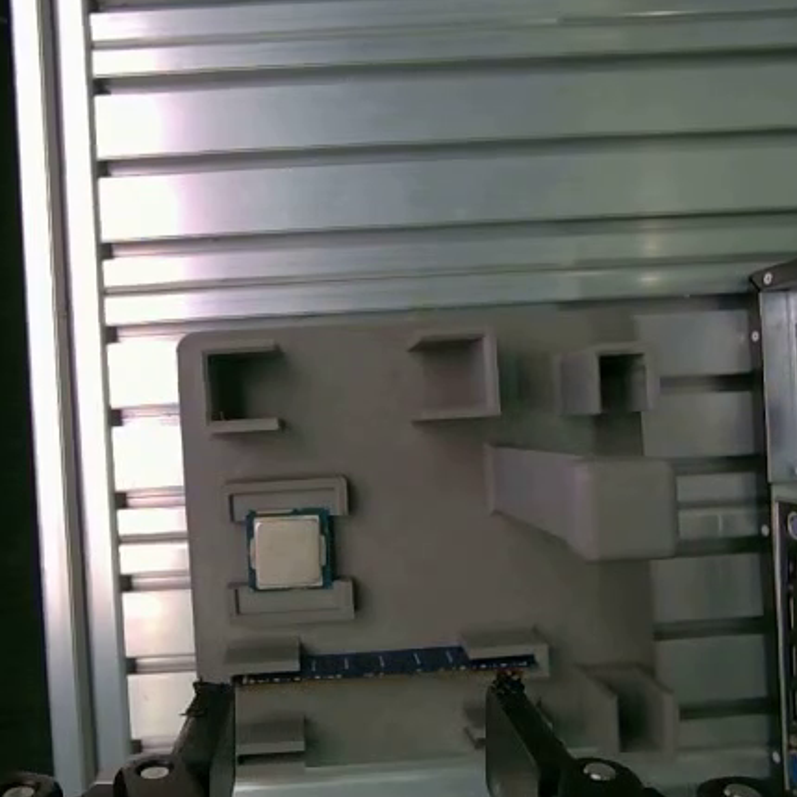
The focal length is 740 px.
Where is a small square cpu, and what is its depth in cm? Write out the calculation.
Position in the image: (288, 540)
Edges: (249, 551), (329, 548)
Size in pixels = sqrt((329 - 249)^2 + (551 - 548)^2) = 80 px
True size ≈ 3.6 cm
Distance = focal length * true size / size in pixels = 740 * 3.6 / 80 = 33.3 cm
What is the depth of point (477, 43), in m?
0.353
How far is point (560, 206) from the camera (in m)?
0.354
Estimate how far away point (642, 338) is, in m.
0.354
